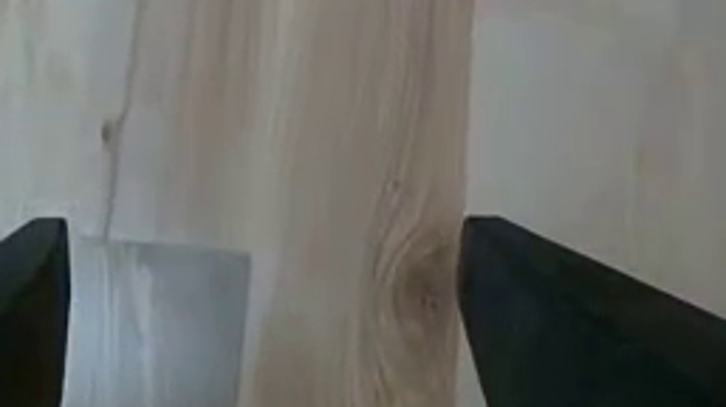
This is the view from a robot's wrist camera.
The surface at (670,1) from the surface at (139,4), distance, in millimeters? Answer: about 119 millimeters
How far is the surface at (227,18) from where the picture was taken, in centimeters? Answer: about 20.7 centimeters
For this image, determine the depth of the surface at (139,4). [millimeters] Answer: about 206 millimeters
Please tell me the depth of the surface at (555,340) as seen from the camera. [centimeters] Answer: about 9.1 centimeters
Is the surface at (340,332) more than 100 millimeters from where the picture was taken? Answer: yes
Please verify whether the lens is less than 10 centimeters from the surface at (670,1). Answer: no
